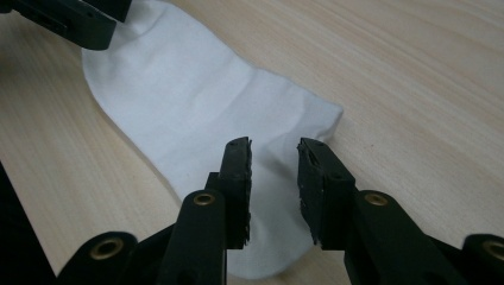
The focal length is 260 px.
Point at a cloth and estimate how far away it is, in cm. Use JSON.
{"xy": [188, 99], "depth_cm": 15.2}
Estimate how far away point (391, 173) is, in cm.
12.7
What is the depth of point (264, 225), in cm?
10.7
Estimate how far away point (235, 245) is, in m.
0.073
